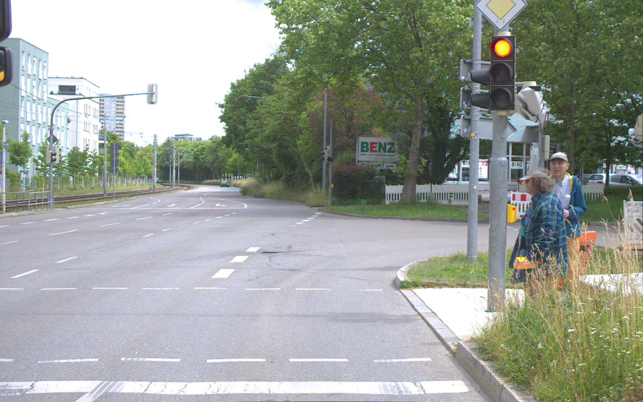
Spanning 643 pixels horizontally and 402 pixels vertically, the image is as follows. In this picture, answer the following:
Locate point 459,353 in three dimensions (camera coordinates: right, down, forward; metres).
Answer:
(1.26, 1.40, 10.33)

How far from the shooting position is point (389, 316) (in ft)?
43.1

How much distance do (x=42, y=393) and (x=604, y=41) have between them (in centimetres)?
3692

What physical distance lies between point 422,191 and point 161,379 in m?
42.7

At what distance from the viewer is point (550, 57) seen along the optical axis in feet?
140

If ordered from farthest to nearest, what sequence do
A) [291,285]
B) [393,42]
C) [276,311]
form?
1. [393,42]
2. [291,285]
3. [276,311]

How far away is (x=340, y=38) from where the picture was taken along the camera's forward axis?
157 feet

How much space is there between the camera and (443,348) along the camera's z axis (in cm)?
1064

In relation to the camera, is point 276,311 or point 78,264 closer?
point 276,311

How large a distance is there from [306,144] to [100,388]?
6063 centimetres

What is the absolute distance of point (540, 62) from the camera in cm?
4549

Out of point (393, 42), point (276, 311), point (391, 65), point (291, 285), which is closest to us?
point (276, 311)

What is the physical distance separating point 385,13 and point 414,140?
12.2m

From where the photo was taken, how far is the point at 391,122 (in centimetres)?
5444

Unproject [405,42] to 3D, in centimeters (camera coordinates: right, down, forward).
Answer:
(418, -743, 5566)

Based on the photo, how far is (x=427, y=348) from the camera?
10.8 meters

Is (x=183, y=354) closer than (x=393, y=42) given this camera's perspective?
Yes

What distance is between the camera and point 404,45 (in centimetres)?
4766

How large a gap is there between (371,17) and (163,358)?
132 feet

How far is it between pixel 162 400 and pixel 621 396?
331 centimetres

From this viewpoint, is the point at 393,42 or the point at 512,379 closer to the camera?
the point at 512,379

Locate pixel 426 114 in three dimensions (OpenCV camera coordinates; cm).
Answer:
(480, -367, 5157)

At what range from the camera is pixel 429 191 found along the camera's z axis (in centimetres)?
5409
